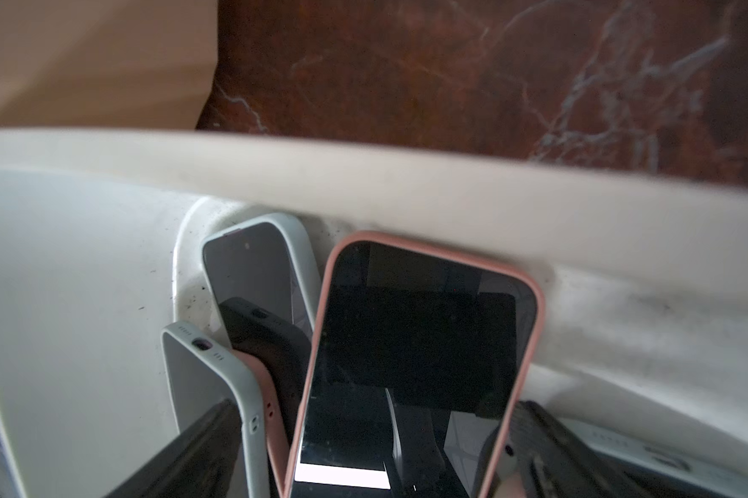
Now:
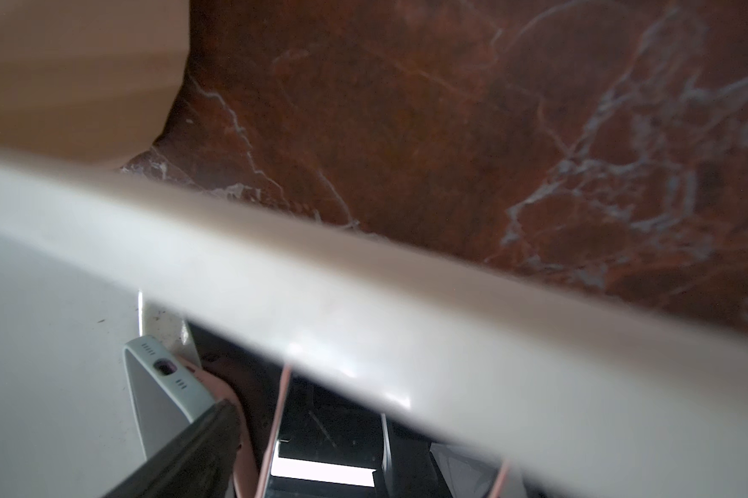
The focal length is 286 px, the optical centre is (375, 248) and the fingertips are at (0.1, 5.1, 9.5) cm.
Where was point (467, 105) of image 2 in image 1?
[462, 93]
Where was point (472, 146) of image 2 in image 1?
[468, 128]
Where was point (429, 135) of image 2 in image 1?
[431, 121]
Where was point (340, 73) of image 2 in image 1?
[351, 73]
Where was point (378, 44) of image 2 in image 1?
[384, 46]
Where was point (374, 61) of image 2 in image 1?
[380, 61]
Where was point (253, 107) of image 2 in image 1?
[275, 108]
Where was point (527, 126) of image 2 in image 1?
[514, 107]
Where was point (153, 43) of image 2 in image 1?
[190, 57]
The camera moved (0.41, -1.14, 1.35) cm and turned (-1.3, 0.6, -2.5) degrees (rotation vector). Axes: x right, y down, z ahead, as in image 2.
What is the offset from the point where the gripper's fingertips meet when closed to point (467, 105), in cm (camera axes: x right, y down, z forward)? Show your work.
Same point in image 1: (462, 93)
Lens distortion: small, but non-square pixels can throw off triangulation
Depth ≈ 8.3 cm
Right of the camera ≈ 2.7 cm
Down from the camera ≈ -3.9 cm
From the fingertips = (right, down, depth) − fingertips = (2.7, -3.9, 8.3) − (0.1, 5.1, 9.5) = (2.6, -9.0, -1.2) cm
Between the fingers? no
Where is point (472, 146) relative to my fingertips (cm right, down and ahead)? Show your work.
Same point in image 1: (468, 128)
Lens distortion: small, but non-square pixels can throw off triangulation
Depth ≈ 8.5 cm
Right of the camera ≈ 2.9 cm
Down from the camera ≈ -2.8 cm
From the fingertips = (right, down, depth) − fingertips = (2.9, -2.8, 8.5) − (0.1, 5.1, 9.5) = (2.8, -7.9, -1.0) cm
Between the fingers? no
